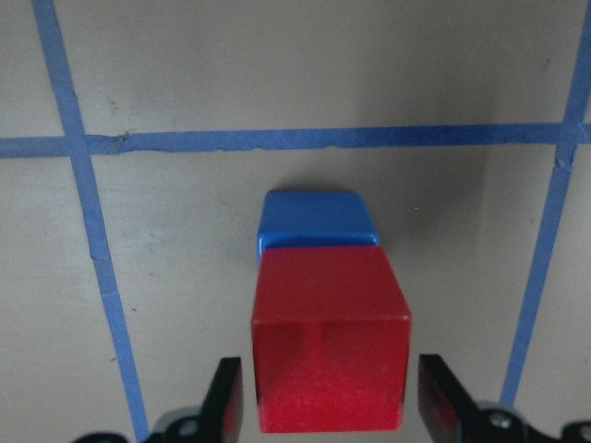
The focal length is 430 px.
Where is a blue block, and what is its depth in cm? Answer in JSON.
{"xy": [296, 219], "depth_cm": 18.5}
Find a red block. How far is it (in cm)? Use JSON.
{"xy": [331, 314], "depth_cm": 13.2}
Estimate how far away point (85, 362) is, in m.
0.259
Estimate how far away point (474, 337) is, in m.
0.253
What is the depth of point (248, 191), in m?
0.216
